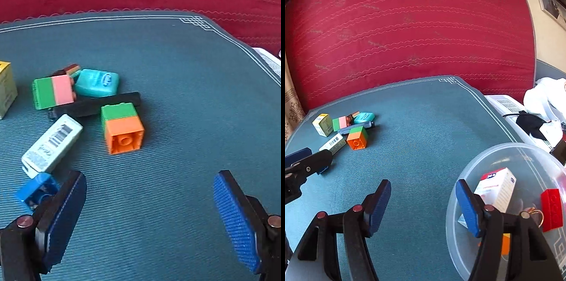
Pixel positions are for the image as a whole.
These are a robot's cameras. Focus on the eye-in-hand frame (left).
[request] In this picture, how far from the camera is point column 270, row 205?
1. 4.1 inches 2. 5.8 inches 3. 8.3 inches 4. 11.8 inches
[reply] 3
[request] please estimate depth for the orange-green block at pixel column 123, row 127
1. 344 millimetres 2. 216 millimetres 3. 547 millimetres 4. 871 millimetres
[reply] 2
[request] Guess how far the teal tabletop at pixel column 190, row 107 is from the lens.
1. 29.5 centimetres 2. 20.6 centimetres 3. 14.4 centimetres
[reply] 1
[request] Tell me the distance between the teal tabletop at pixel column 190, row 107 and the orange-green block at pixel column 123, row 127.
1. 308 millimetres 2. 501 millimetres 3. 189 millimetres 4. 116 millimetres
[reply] 4
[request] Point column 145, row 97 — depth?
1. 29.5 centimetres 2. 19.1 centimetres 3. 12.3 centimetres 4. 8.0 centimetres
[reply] 1
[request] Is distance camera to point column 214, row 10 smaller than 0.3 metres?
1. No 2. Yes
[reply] 1
